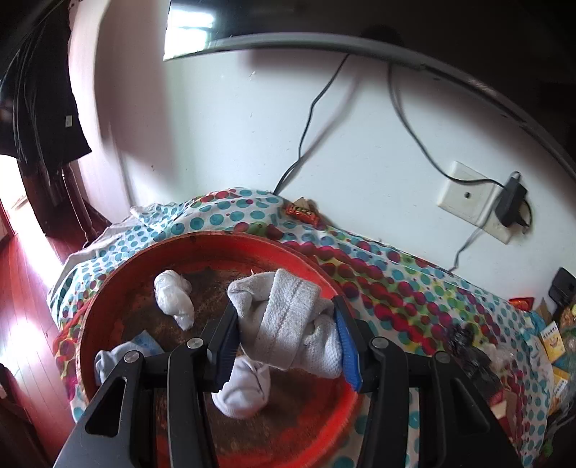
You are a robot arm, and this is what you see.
[INFO] the red tray at (108, 299) camera depth (millimetres): 212
[INFO] the rolled grey-white sock at (288, 324) camera depth (millimetres): 96
[INFO] the surface at (276, 107) camera depth (millimetres): 336
[INFO] the surface at (250, 293) camera depth (millimetres): 107
[INFO] the surface at (152, 126) camera depth (millimetres): 483
[INFO] the surface at (122, 256) camera depth (millimetres): 422
[INFO] est. distance the rolled grey-white sock at (288, 324) to the red tray at (108, 299) (millimetres): 262
